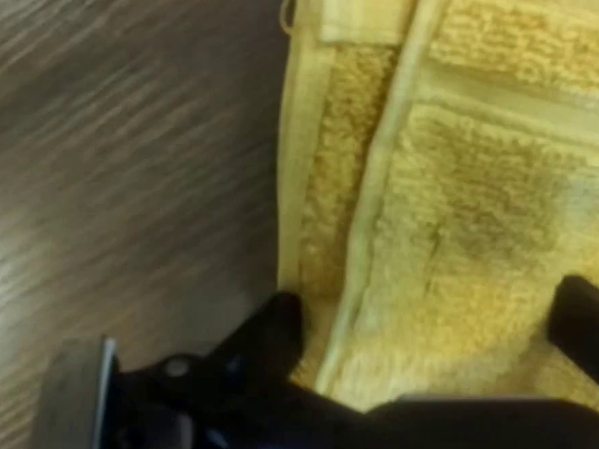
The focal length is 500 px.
[request] Report the depth value at the spot at pixel (188,436). (Unit: inches) Just the number.
[reply] 3.5
[request] Can you tell how far the spot at pixel (88,91) is from the camera (inches)? Just the number.
[reply] 4.7
[request] Using depth, how far is the spot at pixel (232,264) from the spot at pixel (220,374) (inches)? Just the number.
[reply] 1.7
